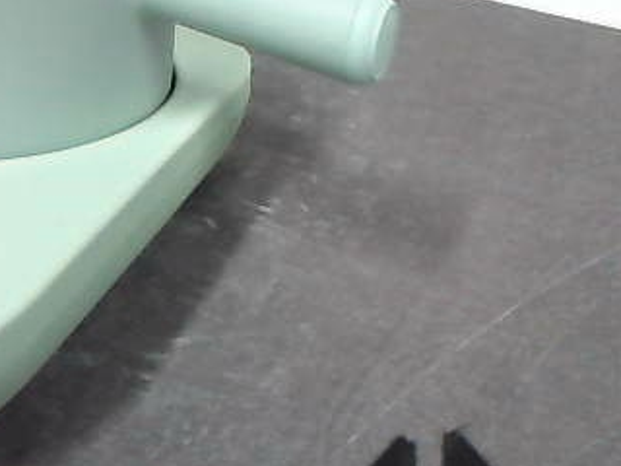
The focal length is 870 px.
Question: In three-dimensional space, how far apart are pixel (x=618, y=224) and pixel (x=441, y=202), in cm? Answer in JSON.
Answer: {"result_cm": 9.0}

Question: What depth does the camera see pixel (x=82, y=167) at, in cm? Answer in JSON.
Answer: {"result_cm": 29.9}

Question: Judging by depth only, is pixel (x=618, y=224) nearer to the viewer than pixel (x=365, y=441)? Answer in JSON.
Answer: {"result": false}

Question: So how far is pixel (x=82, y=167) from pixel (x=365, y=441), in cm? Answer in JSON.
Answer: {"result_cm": 12.8}

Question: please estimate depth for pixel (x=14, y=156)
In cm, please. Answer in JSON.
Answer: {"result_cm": 29.8}

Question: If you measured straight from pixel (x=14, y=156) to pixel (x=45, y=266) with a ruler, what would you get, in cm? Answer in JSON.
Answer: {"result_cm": 6.0}

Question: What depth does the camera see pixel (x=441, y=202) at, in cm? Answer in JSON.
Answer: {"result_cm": 42.0}

